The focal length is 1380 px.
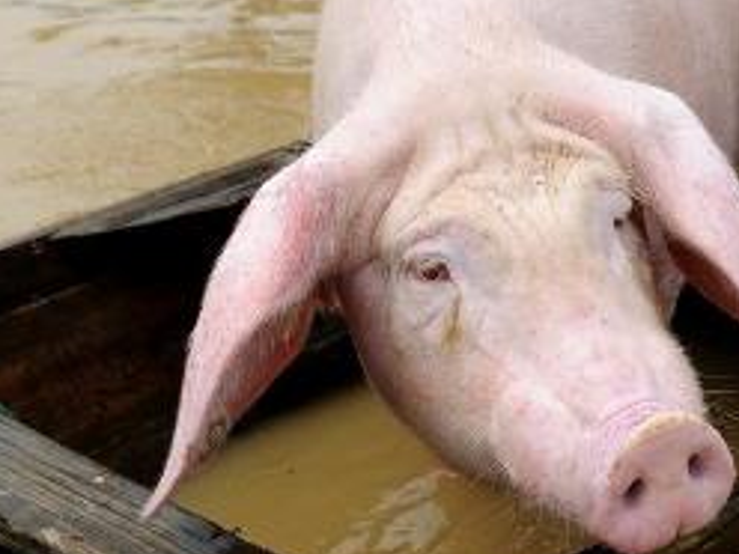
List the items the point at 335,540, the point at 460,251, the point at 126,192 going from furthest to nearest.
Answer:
the point at 126,192
the point at 335,540
the point at 460,251

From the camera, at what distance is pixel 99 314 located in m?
3.43

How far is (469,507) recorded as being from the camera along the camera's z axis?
10.3 feet

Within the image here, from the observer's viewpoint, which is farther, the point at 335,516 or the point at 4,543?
the point at 335,516

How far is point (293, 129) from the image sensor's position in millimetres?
6446

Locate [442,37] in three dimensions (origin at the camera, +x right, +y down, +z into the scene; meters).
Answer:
(0.13, -0.42, 2.44)

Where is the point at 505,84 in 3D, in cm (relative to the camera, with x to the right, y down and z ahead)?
(23, -32, 231)

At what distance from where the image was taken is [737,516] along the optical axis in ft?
7.13

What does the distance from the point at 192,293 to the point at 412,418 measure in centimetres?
144

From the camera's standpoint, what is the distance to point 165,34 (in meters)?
8.32

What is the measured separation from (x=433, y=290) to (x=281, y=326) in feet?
0.81

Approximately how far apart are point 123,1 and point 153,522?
7380mm

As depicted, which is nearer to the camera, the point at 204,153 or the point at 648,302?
the point at 648,302

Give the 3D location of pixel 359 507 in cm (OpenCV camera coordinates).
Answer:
(-2, 54, 325)

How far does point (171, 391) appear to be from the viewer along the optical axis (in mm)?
3586

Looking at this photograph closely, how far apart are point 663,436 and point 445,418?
17.8 inches

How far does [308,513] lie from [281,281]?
52.8 inches

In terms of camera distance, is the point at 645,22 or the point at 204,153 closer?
the point at 645,22

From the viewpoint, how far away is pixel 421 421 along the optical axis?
7.33 feet

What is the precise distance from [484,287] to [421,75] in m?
0.48

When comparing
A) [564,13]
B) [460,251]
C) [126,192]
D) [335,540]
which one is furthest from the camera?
[126,192]

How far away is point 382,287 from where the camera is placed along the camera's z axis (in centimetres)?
220

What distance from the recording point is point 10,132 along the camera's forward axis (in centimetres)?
671
